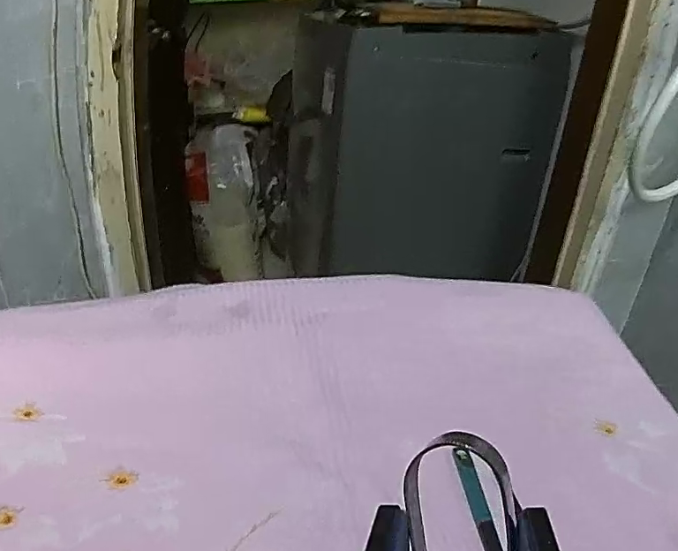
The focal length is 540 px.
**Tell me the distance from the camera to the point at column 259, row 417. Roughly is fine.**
0.3 m.

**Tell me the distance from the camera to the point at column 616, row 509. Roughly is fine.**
0.2 m.

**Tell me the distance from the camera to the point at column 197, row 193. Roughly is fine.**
1.5 m.

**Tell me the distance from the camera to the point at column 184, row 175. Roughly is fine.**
1.5 m.

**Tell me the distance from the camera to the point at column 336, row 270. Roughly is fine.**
1.2 m.

